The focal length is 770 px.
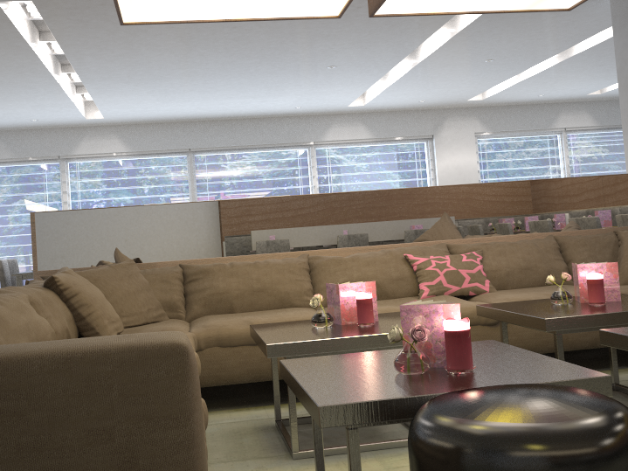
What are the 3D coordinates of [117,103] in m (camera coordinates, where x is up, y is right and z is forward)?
(1.56, -2.32, 9.00)

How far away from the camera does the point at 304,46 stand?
22.9ft

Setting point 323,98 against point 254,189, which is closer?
point 323,98

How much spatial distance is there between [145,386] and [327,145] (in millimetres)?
10106

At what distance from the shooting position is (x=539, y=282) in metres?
4.27

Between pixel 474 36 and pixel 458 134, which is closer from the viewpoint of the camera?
pixel 474 36

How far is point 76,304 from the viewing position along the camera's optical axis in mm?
3069

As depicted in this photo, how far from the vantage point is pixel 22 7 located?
5.77 m

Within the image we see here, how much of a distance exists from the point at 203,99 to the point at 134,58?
2230 mm

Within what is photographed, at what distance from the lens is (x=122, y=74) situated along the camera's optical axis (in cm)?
754

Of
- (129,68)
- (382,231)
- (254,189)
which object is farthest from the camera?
(254,189)

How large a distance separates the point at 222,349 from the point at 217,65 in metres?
4.54

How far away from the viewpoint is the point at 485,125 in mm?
11446

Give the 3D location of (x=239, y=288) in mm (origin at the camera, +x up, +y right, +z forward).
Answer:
(-274, -384, 3999)

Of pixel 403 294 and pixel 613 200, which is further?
pixel 613 200

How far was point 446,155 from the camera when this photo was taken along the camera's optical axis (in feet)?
37.2

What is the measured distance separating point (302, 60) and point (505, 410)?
6.52 metres

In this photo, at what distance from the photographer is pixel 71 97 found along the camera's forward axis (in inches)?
337

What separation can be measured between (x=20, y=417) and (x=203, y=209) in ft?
10.6

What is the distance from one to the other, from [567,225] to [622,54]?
6.89 ft

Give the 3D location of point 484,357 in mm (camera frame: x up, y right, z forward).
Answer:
(-322, 449, 2073)

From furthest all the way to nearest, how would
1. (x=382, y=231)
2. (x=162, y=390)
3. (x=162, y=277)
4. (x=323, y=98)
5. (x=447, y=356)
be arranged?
(x=323, y=98), (x=382, y=231), (x=162, y=277), (x=447, y=356), (x=162, y=390)

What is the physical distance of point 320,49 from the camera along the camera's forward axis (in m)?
7.14
